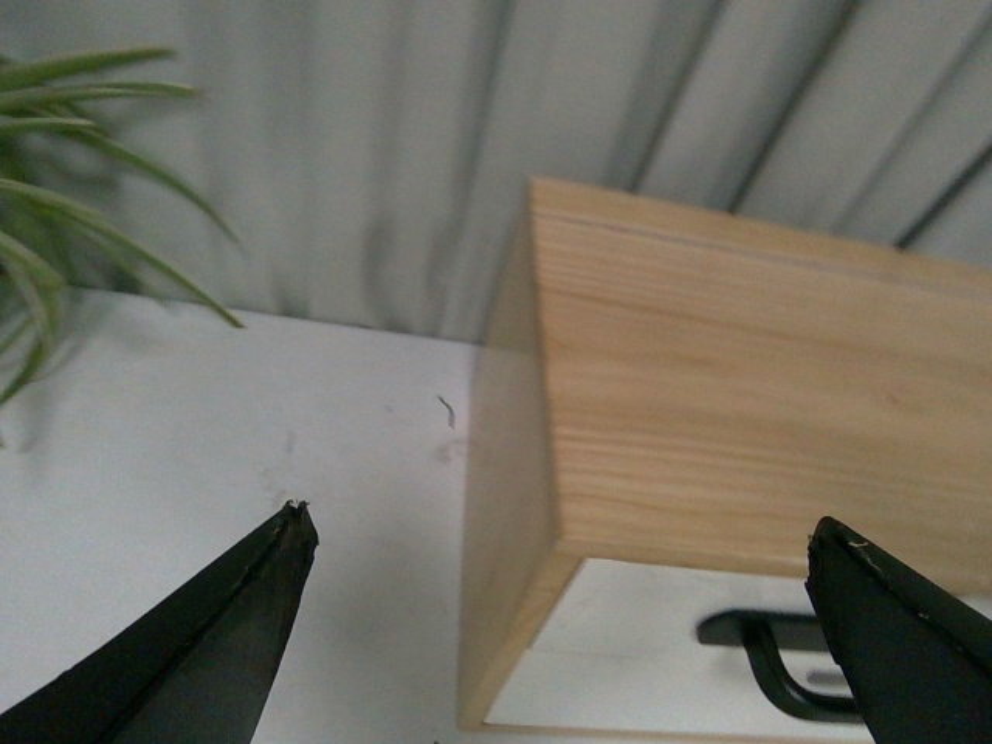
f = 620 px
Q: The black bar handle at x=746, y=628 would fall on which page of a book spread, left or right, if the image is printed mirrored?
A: Left.
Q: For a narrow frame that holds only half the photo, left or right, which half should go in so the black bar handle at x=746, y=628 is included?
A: Right.
